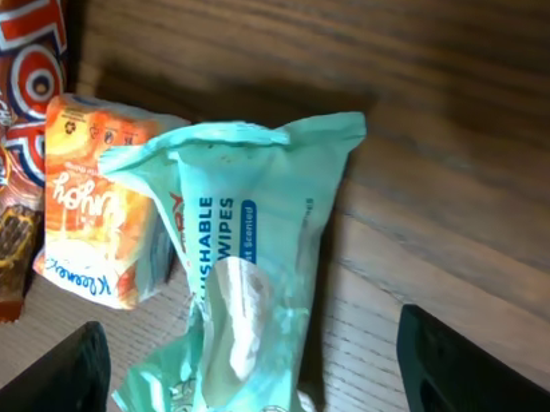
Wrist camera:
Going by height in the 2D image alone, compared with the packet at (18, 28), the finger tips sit lower.
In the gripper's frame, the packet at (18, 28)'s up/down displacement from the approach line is 6 cm up.
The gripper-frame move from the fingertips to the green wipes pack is 0 cm left, 2 cm up and 4 cm forward.
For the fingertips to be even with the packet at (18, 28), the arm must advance 9 cm.
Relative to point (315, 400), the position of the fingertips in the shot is higher.
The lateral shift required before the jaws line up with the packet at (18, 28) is 8 cm left.
